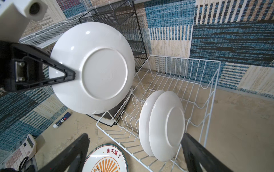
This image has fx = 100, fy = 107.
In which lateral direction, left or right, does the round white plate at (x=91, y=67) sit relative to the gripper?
left

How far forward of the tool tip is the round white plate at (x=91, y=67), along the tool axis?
119 millimetres

